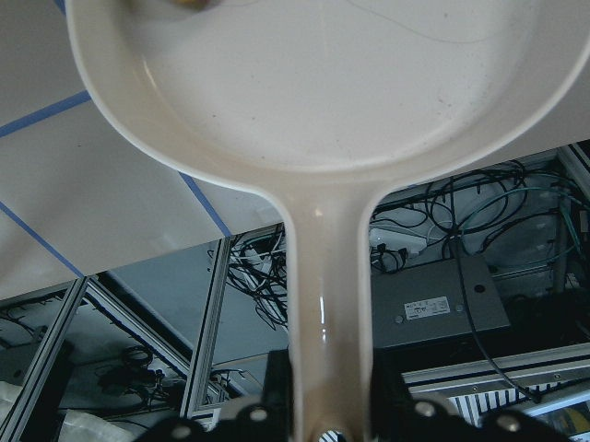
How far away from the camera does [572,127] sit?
0.469 meters

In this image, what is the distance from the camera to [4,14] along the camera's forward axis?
0.382 metres

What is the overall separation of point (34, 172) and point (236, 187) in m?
0.452

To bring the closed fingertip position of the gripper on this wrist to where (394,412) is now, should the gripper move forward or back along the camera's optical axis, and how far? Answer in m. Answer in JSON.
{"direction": "back", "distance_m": 0.043}

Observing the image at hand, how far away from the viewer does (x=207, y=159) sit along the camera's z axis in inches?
7.64

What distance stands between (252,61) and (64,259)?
53.6cm

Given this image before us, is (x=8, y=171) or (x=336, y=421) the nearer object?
(x=336, y=421)

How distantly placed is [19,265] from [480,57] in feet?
2.238

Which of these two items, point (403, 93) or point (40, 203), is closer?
point (403, 93)

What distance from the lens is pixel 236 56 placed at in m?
0.222

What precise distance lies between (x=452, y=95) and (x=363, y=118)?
4.3cm

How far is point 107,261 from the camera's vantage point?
63.1 cm

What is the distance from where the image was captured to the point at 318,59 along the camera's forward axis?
0.220 meters

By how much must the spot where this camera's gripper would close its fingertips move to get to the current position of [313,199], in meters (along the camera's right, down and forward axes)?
(-0.005, -0.066, 0.010)

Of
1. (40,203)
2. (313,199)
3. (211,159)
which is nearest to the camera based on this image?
(313,199)

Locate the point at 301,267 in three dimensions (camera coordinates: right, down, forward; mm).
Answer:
(2, 17, 157)

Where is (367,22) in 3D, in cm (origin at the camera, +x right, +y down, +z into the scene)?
(3.5, -10.0, 21.6)

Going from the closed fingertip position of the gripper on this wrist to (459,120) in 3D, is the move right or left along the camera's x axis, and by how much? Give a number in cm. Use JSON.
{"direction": "right", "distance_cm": 6.6}

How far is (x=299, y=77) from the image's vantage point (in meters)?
0.221

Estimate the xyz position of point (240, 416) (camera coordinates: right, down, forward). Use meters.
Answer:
(-0.015, 0.051, 0.113)

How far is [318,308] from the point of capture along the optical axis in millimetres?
154

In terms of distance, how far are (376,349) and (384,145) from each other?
104mm

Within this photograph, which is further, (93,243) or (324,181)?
(93,243)

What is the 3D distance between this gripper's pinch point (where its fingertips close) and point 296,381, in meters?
0.020

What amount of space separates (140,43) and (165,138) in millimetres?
59

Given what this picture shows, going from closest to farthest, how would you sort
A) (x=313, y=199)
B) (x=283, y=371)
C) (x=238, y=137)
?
(x=283, y=371)
(x=313, y=199)
(x=238, y=137)

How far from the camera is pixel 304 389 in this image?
0.471 ft
